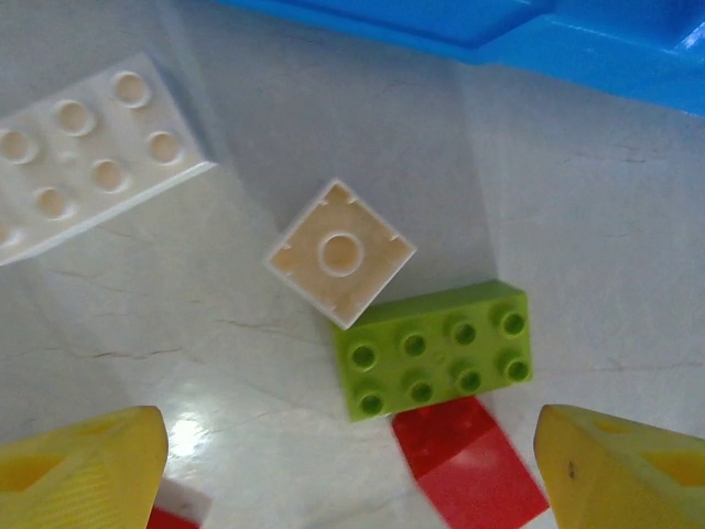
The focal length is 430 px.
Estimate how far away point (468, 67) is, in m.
0.140
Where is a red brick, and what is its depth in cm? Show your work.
Pixel: (468, 463)
Edge pixels: (424, 493), (508, 440)
Size in the image = sqrt((508 - 424)**2 + (493 - 440)**2) = 99 px
Actual size ~ 3.1 cm
Distance from the camera = focal length * actual size / size in the image = 430 * 3.1 / 99 = 13.5 cm
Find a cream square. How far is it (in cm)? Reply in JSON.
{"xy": [339, 251], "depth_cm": 12.5}
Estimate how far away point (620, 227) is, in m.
0.159
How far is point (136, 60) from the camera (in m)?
0.111
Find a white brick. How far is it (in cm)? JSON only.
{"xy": [94, 143], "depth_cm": 11.3}
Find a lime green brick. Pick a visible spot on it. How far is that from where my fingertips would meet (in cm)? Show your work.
Where the fingertips would meet: pixel (349, 429), depth ~ 9.3 cm
Lime green brick: pixel (435, 349), depth ~ 13.6 cm
Forward = object depth - fingertip depth = 13.6 - 9.3 = 4.3 cm
Right of the fingertips ~ 2.7 cm
Down from the fingertips ~ -0.9 cm
Distance = sqrt(forward**2 + right**2 + down**2) = sqrt(4.3**2 + 2.7**2 + (-0.9)**2) = 5.2 cm
